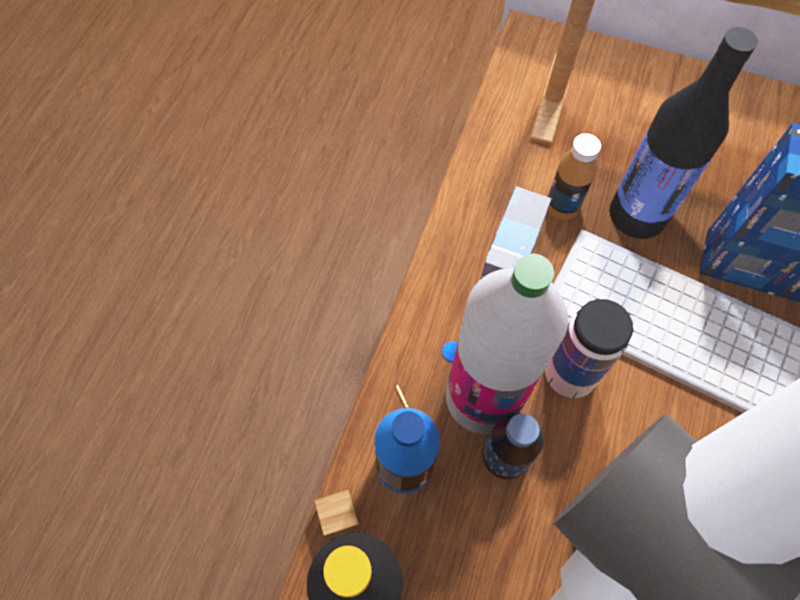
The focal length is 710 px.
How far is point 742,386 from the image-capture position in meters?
0.815

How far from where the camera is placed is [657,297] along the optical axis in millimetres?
862

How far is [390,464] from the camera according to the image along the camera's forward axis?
0.677 metres

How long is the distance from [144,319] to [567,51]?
3.923 feet

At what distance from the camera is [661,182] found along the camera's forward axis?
2.655 ft

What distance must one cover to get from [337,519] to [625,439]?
1.093 ft

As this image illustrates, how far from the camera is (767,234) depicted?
2.588 ft

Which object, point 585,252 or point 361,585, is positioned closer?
point 361,585

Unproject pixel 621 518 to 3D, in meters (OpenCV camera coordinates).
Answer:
(0.132, 0.130, 0.424)

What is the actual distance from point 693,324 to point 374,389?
1.265ft

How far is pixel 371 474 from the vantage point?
2.568 ft

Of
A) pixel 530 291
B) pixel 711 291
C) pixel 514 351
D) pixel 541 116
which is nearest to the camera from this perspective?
pixel 530 291

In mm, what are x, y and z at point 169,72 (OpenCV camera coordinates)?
(-654, -645, 2026)

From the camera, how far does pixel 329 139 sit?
193.4 centimetres

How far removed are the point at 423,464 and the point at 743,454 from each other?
13.08 inches

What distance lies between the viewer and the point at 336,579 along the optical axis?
456mm

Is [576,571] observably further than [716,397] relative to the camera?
No
